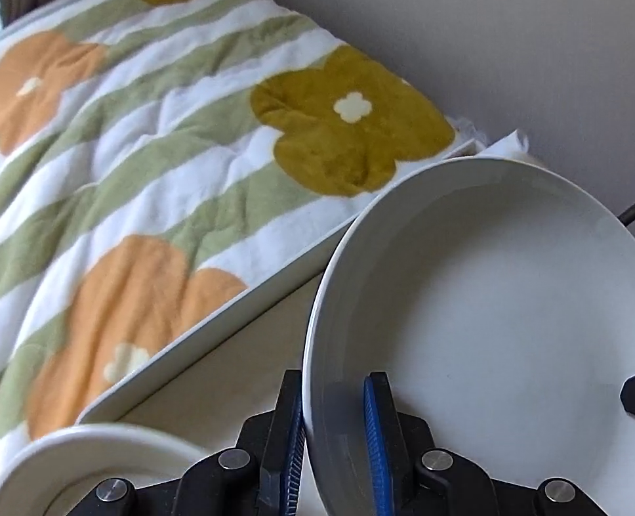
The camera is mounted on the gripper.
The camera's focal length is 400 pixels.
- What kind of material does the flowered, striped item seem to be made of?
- It seems to be made of soft fabric.
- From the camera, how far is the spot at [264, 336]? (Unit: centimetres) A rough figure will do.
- 20 centimeters.
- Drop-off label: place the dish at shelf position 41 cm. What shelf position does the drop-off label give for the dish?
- The label gives a shelf position of 41 cm.
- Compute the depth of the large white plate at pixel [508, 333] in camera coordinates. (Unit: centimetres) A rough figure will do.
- 15 centimeters.
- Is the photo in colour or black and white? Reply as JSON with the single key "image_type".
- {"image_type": "colour"}
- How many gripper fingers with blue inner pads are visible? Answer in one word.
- Two
